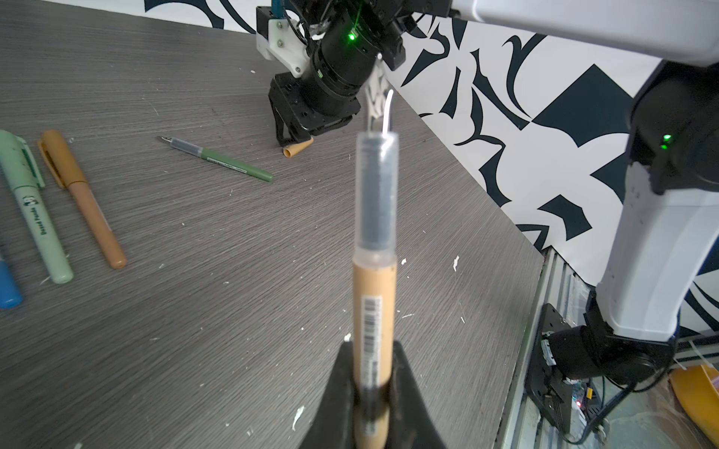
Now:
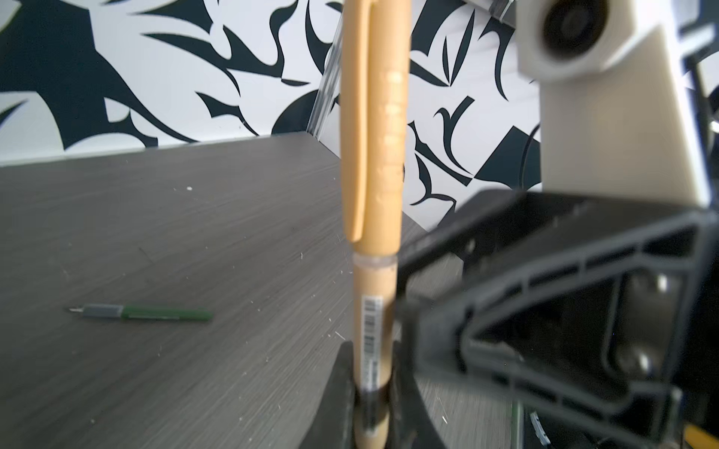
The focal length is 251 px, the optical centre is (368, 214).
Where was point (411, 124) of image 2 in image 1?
[475, 52]
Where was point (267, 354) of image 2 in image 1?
[316, 223]
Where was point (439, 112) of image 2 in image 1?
[510, 41]
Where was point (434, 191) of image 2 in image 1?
[483, 132]
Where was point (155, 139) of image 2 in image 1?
[222, 20]
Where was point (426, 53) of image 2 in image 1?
out of view
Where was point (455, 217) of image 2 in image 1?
moved
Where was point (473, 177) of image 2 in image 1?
[531, 121]
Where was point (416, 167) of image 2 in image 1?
[470, 103]
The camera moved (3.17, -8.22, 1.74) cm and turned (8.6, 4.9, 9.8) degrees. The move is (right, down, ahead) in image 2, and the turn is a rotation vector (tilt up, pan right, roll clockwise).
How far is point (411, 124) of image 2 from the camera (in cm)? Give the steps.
Match in image 1: (475, 52)
Lens distortion: small, but non-square pixels can throw off triangulation
Estimated depth ~ 65.9 cm
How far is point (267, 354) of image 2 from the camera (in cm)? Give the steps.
Match in image 1: (316, 223)
Lens distortion: small, but non-square pixels can throw off triangulation
Estimated depth ~ 29.5 cm
